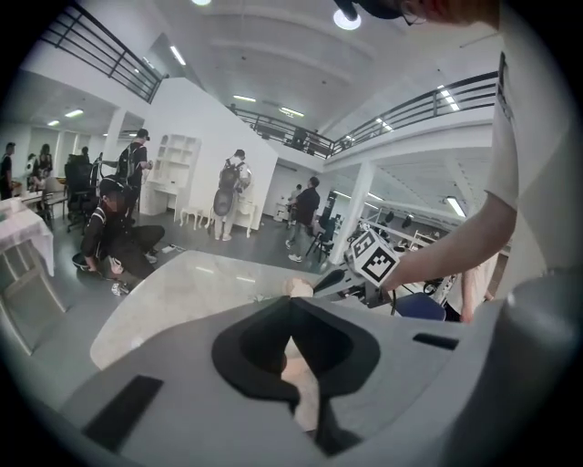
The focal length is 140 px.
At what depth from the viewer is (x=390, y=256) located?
20.0cm

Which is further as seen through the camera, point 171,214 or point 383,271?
point 171,214

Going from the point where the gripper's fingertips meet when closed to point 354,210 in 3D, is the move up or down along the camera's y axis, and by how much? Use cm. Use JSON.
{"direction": "up", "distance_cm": 49.1}

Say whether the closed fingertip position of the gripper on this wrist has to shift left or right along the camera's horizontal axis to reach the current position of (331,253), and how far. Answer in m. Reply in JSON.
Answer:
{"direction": "right", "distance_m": 0.995}

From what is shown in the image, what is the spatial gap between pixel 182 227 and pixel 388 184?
5.437 meters

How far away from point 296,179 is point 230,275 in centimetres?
519.5

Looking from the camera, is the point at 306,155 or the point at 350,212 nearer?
the point at 350,212

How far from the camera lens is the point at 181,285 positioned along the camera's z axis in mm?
376

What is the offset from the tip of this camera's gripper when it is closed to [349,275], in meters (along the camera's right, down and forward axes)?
(0.115, 0.041, 0.156)

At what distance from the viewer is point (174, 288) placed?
35.0cm

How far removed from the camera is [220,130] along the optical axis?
8.392 ft

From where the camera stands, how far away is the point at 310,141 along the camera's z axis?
14.484ft

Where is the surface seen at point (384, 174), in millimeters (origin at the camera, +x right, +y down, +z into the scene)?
(2513, -1485, 3087)

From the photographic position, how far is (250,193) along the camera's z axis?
10.494ft

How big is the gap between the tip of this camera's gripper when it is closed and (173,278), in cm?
51.3

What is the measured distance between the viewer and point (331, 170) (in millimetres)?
4131

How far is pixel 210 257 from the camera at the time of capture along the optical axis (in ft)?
2.008

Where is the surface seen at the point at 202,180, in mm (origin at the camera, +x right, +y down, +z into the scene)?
(-2051, -1186, 2814)

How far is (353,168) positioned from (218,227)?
3.537 meters

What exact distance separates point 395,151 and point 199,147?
3.977 meters

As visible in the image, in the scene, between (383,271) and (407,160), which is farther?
(407,160)

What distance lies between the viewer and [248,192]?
10.439ft

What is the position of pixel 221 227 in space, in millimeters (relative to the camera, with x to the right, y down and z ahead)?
(-1308, -58, 2481)

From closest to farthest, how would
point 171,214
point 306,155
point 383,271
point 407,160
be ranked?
point 383,271
point 407,160
point 171,214
point 306,155

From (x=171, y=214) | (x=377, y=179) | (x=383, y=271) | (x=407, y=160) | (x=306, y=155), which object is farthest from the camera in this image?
(x=306, y=155)

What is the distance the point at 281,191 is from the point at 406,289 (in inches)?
192.90

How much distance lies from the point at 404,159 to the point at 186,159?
4.326 meters
